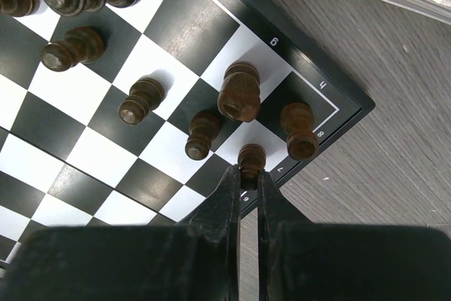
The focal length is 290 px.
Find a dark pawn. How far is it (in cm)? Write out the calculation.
Position in the image: (79, 48)
Edges: (44, 64), (100, 36)
Size in the image = √((100 - 44)² + (64 - 36)²) = 63 px
Actual size ≈ 2.7 cm
Distance from the camera = focal length · actual size / size in the image = 290 · 2.7 / 63 = 12.4 cm
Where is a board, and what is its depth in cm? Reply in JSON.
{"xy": [73, 168], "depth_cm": 17.1}
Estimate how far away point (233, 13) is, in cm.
12.4
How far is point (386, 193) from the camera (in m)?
0.20
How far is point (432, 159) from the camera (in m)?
0.18
